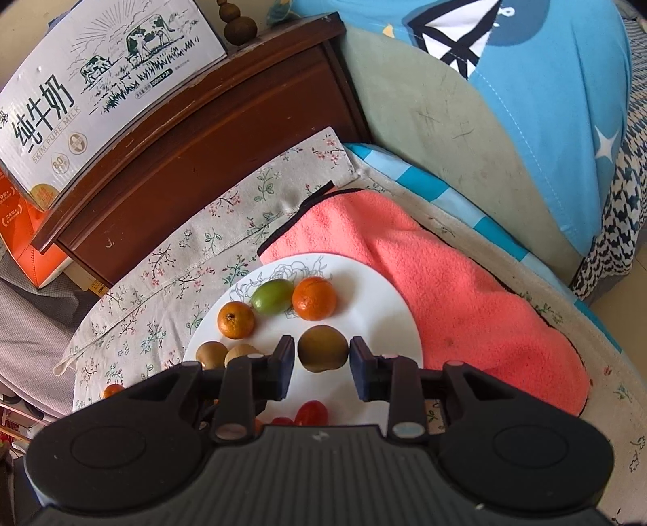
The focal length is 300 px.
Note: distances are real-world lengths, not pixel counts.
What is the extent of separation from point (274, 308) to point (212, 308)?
78 millimetres

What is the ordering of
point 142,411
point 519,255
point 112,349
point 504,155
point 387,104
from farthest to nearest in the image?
point 112,349 → point 387,104 → point 519,255 → point 504,155 → point 142,411

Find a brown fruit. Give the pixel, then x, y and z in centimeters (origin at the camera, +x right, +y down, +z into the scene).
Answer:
(322, 349), at (0.2, 3.5, 13.4)

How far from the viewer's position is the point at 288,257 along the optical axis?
25.8cm

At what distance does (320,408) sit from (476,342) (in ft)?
0.330

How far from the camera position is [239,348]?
21.3cm

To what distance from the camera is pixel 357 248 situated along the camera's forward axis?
0.227 metres

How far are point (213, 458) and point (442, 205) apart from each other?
0.920 feet

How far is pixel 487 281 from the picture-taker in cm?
17.4

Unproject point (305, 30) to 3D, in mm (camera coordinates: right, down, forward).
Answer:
(-15, -265, 252)

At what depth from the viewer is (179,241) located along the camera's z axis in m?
0.343

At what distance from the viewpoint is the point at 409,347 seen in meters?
0.170

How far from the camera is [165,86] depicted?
0.285 m

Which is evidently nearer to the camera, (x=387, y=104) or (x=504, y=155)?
(x=504, y=155)

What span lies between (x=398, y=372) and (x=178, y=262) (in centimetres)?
33.1

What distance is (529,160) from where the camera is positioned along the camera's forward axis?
0.147 metres

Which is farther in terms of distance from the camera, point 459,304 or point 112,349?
point 112,349

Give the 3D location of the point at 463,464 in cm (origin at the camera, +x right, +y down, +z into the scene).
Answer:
(2.7, 3.6, 4.3)
